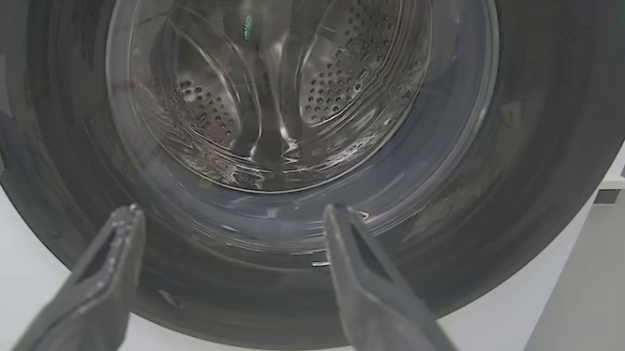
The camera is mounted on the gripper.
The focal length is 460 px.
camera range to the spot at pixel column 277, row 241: 17 inches
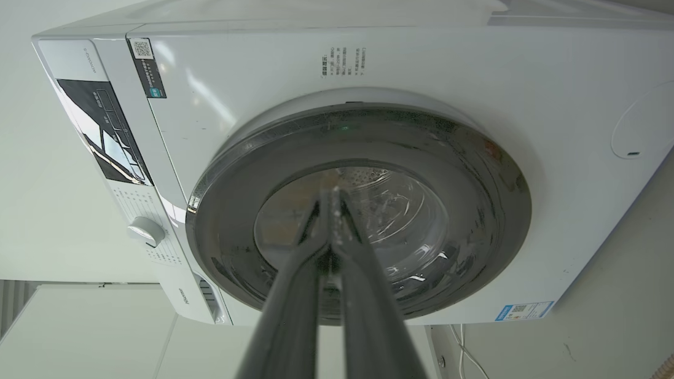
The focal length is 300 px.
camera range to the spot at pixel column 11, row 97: 36 inches
